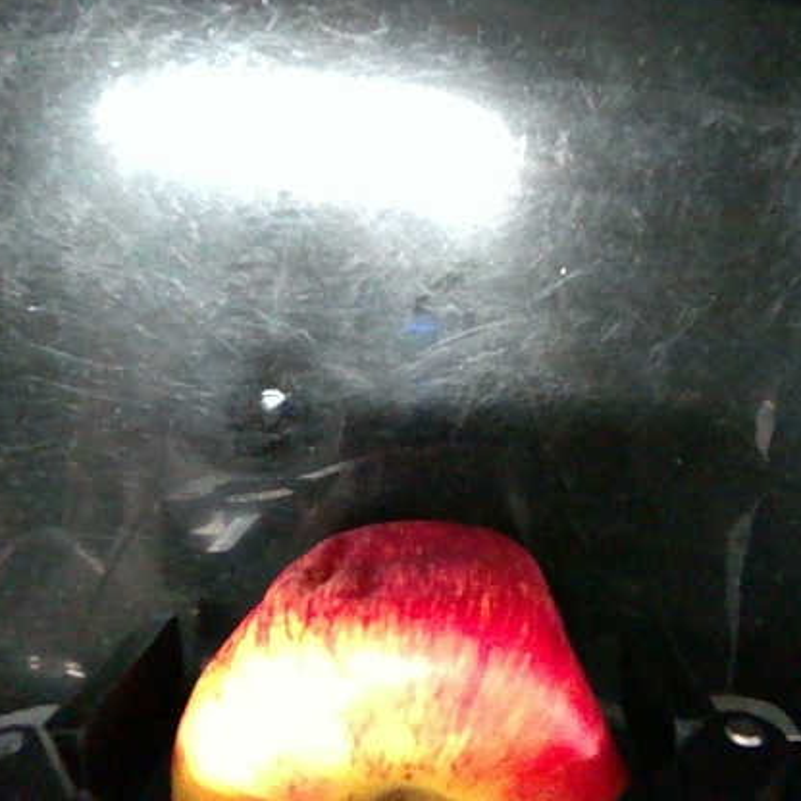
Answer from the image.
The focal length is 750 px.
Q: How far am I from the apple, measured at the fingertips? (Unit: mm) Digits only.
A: 67
